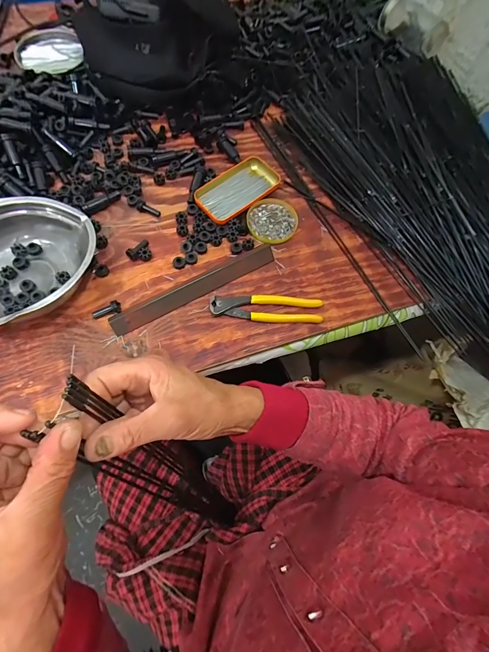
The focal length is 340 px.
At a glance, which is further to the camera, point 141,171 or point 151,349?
point 141,171

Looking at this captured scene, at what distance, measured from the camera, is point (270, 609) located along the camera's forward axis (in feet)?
0.898

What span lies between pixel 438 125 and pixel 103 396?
0.679 m

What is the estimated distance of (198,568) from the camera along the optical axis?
47.3cm

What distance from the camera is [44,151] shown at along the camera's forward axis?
0.569 meters

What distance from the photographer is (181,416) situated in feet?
0.806

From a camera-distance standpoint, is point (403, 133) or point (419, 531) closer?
point (419, 531)

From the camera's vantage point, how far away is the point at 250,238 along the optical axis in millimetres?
542

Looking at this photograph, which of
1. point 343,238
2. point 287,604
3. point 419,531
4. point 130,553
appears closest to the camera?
point 419,531

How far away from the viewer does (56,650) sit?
0.215 metres

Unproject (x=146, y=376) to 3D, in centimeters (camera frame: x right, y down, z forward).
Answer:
(-7.5, 3.9, 25.7)

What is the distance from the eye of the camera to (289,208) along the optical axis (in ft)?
1.882

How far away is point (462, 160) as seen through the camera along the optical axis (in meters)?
0.573

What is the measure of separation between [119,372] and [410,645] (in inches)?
9.40

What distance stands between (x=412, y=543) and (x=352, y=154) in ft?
1.955

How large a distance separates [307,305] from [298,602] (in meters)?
0.356

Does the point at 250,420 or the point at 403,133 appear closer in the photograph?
the point at 250,420

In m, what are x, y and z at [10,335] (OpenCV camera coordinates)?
(-0.328, 0.013, 0.473)

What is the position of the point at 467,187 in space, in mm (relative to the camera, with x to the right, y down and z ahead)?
(377, -235, 569)

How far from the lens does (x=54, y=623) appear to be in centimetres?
21.9

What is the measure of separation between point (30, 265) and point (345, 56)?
68.7cm

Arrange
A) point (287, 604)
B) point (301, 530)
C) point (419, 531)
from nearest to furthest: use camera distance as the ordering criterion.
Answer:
point (419, 531), point (287, 604), point (301, 530)

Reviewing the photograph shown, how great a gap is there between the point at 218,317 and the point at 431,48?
728 mm
